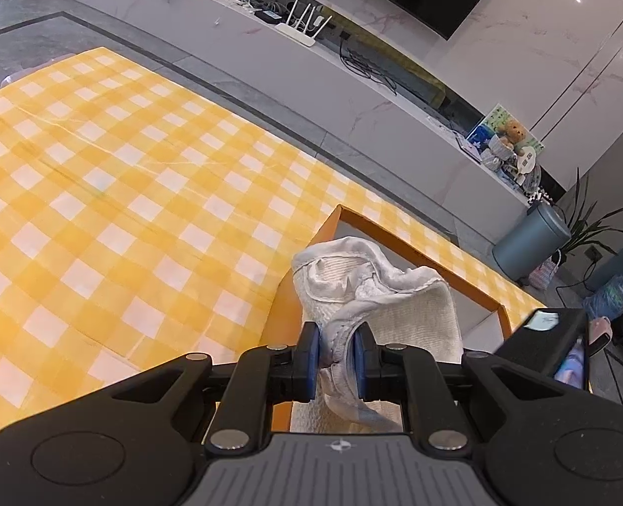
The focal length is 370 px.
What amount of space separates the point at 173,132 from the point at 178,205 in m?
0.138

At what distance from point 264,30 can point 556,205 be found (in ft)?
6.404

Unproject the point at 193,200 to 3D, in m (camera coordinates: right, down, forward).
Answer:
(-0.130, -0.057, 0.391)

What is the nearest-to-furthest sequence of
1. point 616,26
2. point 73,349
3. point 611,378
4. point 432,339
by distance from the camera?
point 432,339 → point 73,349 → point 616,26 → point 611,378

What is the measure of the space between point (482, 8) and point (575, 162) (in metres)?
1.062

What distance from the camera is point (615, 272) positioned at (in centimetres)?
212.8

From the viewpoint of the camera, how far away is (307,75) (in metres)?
1.561

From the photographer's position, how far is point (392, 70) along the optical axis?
1705 mm

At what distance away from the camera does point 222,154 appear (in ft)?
1.542

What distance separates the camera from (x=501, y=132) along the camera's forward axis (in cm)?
170.6

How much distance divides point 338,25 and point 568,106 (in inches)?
51.98

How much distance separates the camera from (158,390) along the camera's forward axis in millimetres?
81

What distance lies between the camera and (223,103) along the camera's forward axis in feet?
4.626

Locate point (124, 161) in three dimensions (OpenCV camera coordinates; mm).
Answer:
(-211, -100, 370)

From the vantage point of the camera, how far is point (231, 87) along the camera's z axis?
1.539m

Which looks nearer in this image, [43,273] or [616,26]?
[43,273]

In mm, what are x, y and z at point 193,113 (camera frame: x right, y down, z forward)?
(-176, -204, 501)

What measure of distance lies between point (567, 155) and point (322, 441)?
7.571 ft

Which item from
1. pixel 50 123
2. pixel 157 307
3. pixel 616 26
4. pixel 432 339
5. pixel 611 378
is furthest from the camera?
pixel 611 378

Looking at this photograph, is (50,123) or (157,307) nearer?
(157,307)

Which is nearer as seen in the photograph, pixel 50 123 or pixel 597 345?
pixel 50 123

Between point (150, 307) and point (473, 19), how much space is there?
188.6 cm

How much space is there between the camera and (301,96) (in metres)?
1.627
